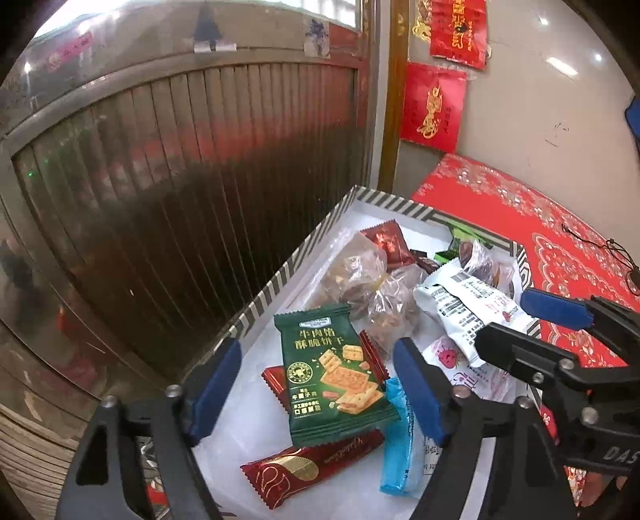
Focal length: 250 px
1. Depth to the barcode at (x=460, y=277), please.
It's about 0.153 meters away.
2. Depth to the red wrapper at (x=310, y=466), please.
It's about 0.110 meters away.
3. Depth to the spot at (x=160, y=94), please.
It's about 0.155 meters away.
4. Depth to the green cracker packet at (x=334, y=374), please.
It's about 0.124 meters away.
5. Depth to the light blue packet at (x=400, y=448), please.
It's about 0.104 meters away.
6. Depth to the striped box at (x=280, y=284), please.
It's about 0.190 meters away.
